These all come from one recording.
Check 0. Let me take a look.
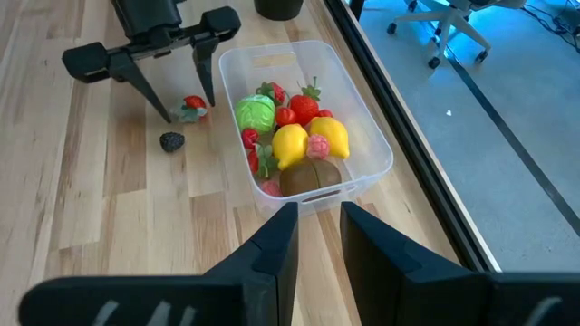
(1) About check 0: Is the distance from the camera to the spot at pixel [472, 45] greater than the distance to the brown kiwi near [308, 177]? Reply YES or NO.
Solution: YES.
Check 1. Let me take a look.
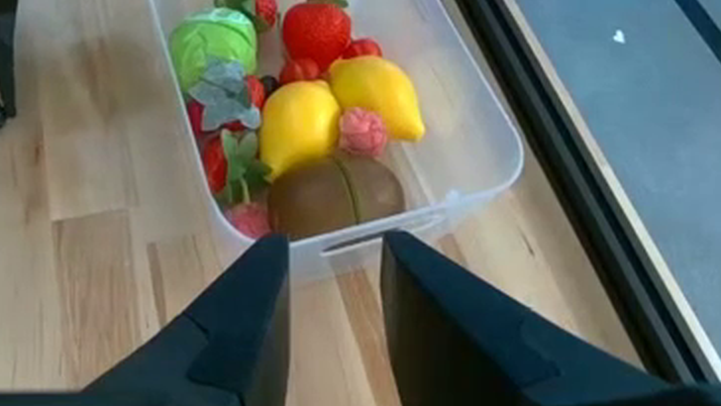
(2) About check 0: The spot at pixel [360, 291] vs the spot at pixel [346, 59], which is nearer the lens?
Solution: The spot at pixel [360, 291].
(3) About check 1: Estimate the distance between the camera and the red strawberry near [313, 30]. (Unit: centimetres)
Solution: About 34.8 centimetres.
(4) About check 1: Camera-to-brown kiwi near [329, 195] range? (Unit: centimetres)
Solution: About 29.8 centimetres.
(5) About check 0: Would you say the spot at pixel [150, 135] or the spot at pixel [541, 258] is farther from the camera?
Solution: The spot at pixel [541, 258].
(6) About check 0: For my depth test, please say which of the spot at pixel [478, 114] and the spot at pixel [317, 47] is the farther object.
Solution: The spot at pixel [478, 114].
